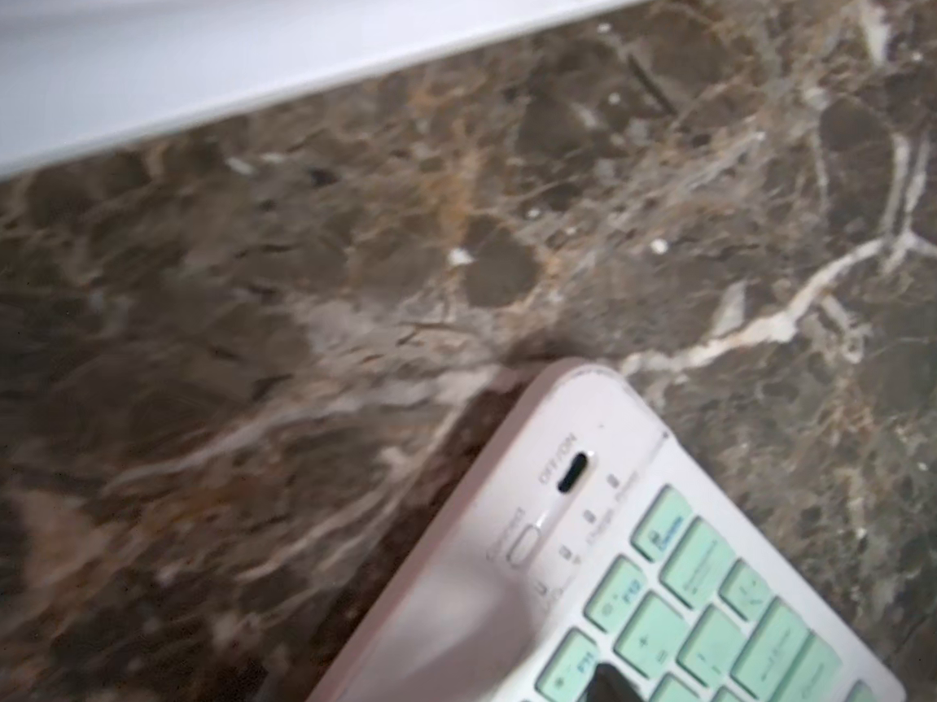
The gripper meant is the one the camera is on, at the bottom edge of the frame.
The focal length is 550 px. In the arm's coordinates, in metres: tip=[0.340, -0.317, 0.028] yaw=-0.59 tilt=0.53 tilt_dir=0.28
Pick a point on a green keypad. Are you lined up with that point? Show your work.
Green keypad: at (665, 519)
Going straight down, the gripper lands at: (412, 668)
Error right in the picture: about 0.059 m
Error up in the picture: about 0.020 m
Picture right, in the arm's axes = (cos(yaw), sin(yaw)) = (cos(-0.59), sin(-0.59)) = (0.831, -0.556)
Picture up, in the arm's axes = (-sin(yaw), cos(yaw)) = (0.556, 0.831)
Move = error right * picture right + error up * picture up = 0.059 * (0.831, -0.556) + 0.020 * (0.556, 0.831) = (0.060, -0.016) m
New position = tip + move = (0.340, -0.317) + (0.060, -0.016) = (0.400, -0.333) m
Length of the move = sqrt(0.060^2 + (-0.016)^2) = 0.062 m
Lined up (within 0.02 m)? 0.062 >= 0.02, so no
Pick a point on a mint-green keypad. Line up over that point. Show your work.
Mint-green keypad: at (714, 645)
Going straight down, the gripper lands at: (412, 668)
Error right in the picture: about 0.074 m
Error up in the picture: about -0.010 m (measured parallel to the ground, though from here the point appears above the landing spot)
Picture right, in the arm's axes = (cos(yaw), sin(yaw)) = (cos(-0.59), sin(-0.59)) = (0.831, -0.556)
Picture up, in the arm's axes = (-sin(yaw), cos(yaw)) = (0.556, 0.831)
Move = error right * picture right + error up * picture up = 0.074 * (0.831, -0.556) + (-0.010) * (0.556, 0.831) = (0.056, -0.049) m
New position = tip + move = (0.340, -0.317) + (0.056, -0.049) = (0.396, -0.366) m
Length of the move = sqrt(0.056^2 + (-0.049)^2) = 0.074 m
Lined up before moving (within 0.02 m)? 0.074 >= 0.02, so no
